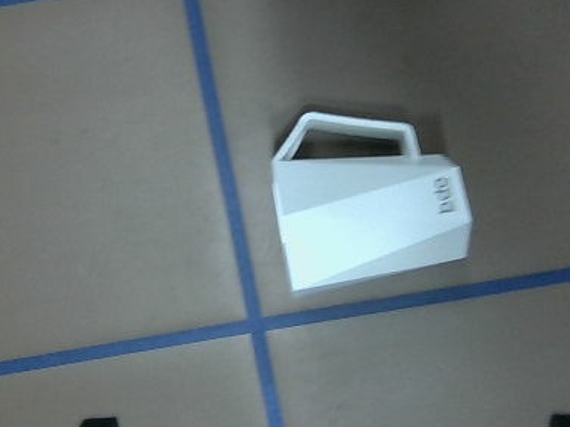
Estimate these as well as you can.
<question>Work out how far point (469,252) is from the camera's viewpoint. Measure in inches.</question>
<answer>Roughly 18.4 inches.</answer>
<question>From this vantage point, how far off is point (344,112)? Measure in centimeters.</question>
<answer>Looks like 44.4 centimeters.</answer>
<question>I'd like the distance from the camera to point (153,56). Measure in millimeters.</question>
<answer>About 435 millimeters.</answer>
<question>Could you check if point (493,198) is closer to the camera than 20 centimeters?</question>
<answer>No.</answer>
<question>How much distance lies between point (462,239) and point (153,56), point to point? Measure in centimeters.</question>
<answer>roughly 22.0 centimeters</answer>
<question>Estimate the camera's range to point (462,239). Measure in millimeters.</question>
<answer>Looks like 405 millimeters.</answer>
